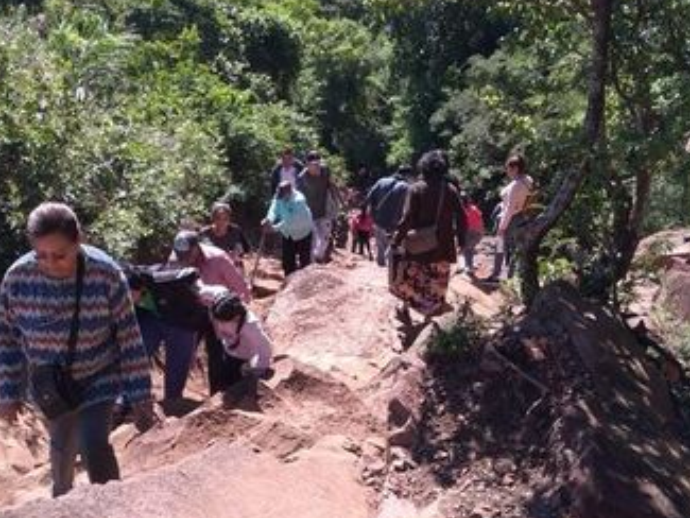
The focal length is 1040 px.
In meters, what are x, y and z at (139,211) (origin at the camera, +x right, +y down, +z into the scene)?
(-2.04, -0.47, 10.27)

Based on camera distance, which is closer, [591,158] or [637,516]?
[637,516]

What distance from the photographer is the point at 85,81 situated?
39.5 feet

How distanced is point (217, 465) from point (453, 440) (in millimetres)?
1137

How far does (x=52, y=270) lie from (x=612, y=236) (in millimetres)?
3396

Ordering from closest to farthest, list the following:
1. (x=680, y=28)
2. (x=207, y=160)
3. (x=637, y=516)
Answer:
1. (x=637, y=516)
2. (x=680, y=28)
3. (x=207, y=160)

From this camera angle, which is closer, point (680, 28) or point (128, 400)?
point (128, 400)

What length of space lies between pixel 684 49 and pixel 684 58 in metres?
0.25

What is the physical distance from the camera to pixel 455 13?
30.1 meters

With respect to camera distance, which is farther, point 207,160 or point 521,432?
point 207,160

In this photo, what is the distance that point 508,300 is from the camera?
6.94m

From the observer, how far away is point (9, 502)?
18.8 feet

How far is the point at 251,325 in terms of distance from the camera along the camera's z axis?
651 centimetres

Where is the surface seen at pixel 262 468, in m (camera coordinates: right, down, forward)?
(-0.37, 0.95, 4.70)

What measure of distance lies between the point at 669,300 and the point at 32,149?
18.0ft

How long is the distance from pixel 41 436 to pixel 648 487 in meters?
4.81

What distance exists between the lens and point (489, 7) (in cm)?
650

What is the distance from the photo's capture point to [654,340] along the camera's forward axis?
6.19 m

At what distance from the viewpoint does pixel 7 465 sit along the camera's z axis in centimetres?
706

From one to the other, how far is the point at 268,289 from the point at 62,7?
1067 centimetres

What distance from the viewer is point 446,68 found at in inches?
1232

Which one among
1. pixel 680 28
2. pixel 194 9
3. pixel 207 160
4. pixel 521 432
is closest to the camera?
pixel 521 432

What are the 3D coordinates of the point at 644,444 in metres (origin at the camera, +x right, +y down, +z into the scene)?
(1.26, 0.78, 4.44)
